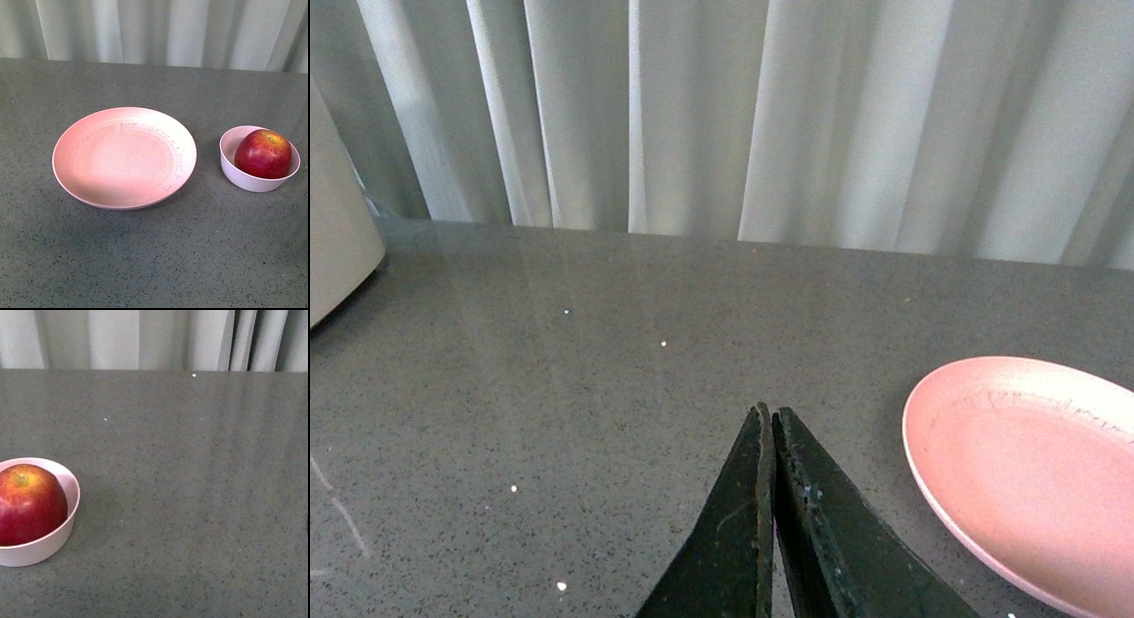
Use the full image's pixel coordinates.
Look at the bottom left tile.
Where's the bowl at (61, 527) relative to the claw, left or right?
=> left
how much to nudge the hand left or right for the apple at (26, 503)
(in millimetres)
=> Just about 88 mm left.
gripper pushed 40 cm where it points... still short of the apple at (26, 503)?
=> nope
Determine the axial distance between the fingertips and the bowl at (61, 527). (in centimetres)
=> Close to 17.9 cm.
